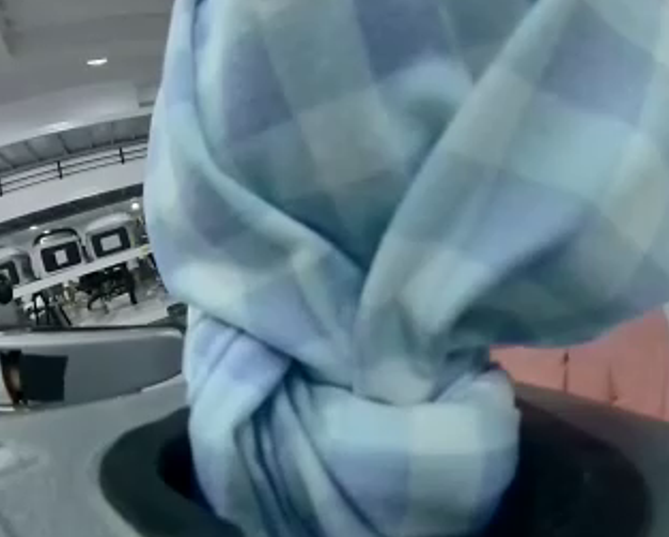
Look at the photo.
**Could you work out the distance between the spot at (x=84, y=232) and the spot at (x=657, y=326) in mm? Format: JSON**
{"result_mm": 2683}

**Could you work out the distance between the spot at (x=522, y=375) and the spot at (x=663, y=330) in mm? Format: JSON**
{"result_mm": 280}

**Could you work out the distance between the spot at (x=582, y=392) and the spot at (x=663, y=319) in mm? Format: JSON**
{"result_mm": 176}

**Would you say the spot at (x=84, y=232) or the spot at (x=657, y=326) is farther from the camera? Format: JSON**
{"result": "spot at (x=84, y=232)"}

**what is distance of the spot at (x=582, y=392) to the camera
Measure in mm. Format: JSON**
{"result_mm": 436}

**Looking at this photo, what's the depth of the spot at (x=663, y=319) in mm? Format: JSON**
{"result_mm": 332}

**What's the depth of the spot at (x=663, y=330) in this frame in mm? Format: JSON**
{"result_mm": 323}

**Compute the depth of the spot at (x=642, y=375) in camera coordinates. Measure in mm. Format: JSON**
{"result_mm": 326}

